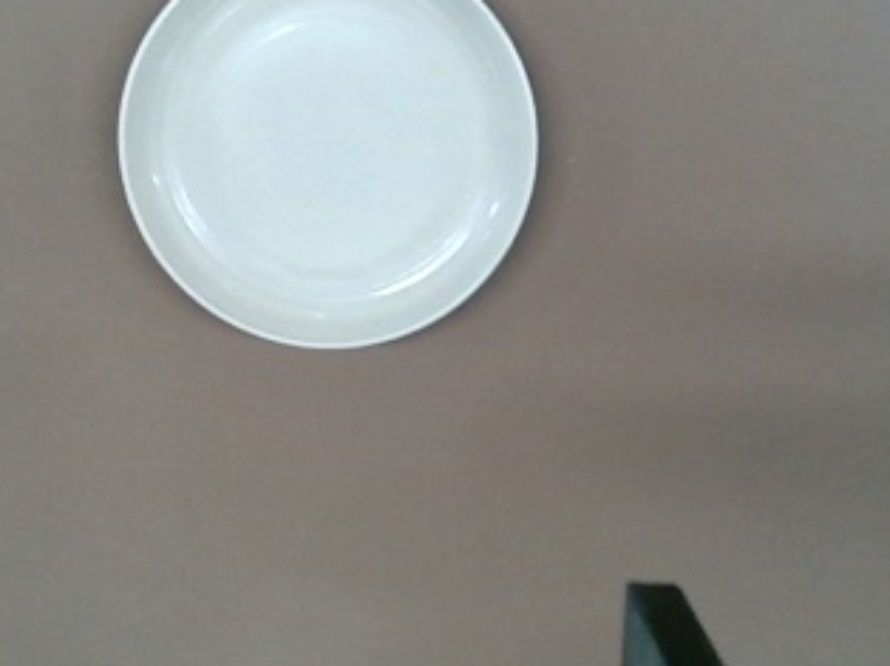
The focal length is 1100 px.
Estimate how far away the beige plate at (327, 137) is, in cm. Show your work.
Physical span ≈ 20.2 cm
Opposite edges: (117, 140), (539, 140)
Span in the image = 539 − 117 = 422 px
Depth = focal length × physical span ÷ span in the image = 1100 × 20.2 ÷ 422 = 52.7 cm
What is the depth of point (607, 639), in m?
0.592
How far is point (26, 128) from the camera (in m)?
0.547
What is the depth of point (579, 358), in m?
0.562
